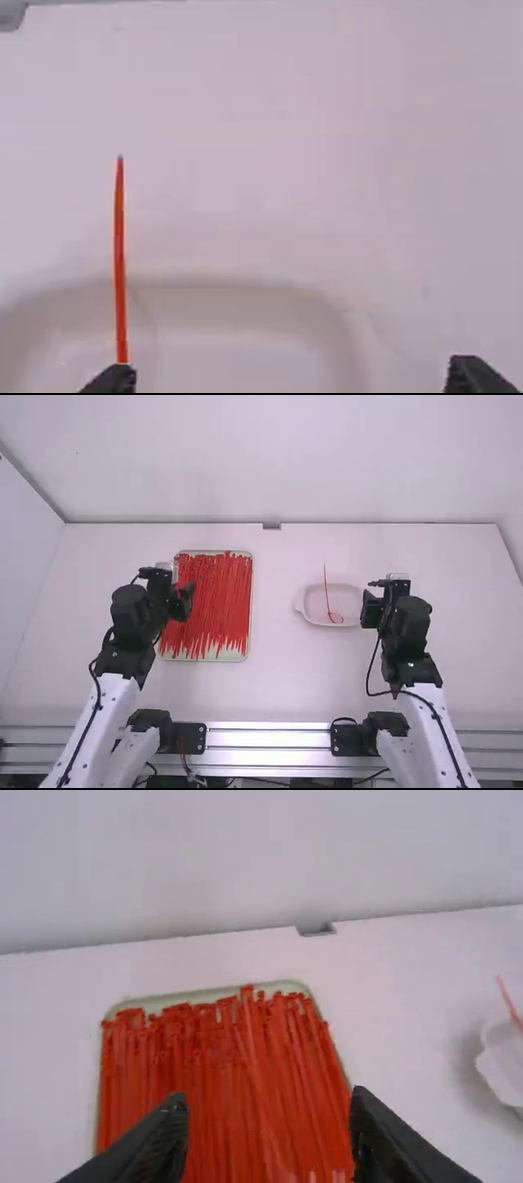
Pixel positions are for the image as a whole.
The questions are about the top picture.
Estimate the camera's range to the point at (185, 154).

40.0 centimetres

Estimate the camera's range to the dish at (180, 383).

31.2 centimetres

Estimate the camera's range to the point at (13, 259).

36.2 centimetres

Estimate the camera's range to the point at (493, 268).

33.8 centimetres

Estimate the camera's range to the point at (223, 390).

30.8 centimetres

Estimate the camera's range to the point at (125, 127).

41.6 centimetres

